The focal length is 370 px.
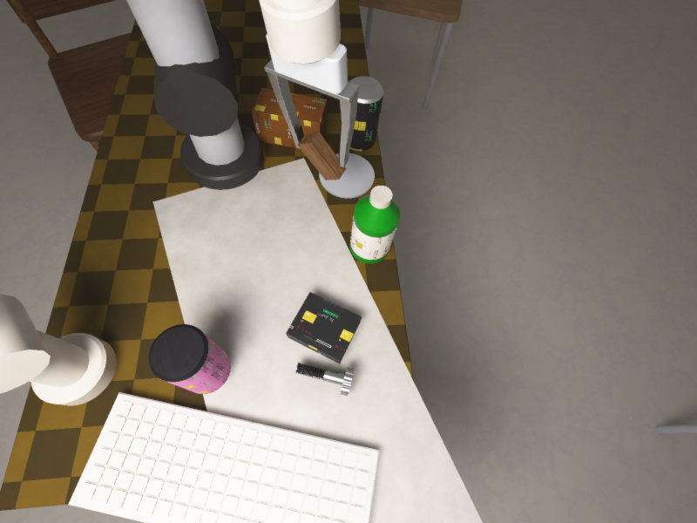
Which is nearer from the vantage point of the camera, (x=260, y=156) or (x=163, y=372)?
(x=163, y=372)

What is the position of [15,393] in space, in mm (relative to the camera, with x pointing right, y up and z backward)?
(-1073, -425, -1190)

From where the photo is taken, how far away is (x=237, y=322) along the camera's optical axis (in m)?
0.56

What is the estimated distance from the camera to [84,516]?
3.482ft

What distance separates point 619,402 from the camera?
1.29 m

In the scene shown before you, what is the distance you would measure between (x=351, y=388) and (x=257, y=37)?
2.643 ft

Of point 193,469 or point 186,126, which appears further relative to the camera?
point 186,126

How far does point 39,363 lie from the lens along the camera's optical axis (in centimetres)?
39.0

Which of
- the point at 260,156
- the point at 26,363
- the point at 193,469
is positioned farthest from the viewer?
the point at 260,156

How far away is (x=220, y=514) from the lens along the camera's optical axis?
442 millimetres

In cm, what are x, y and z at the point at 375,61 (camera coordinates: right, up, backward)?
(14.9, 108.9, -201.2)

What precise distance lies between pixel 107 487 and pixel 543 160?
195.1cm

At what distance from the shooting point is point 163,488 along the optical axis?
1.485 feet

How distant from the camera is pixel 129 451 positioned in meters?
0.47

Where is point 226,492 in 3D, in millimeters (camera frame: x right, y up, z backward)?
(-151, -284, -454)

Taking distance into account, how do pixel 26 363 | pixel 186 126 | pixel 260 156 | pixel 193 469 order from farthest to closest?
1. pixel 260 156
2. pixel 186 126
3. pixel 193 469
4. pixel 26 363

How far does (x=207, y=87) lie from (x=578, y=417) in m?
1.46

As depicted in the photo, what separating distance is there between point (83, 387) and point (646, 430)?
1.62m

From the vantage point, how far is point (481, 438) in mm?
1214

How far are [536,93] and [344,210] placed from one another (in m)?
1.84

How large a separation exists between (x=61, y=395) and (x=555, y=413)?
137.8 cm

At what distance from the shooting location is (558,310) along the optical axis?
1.43 m
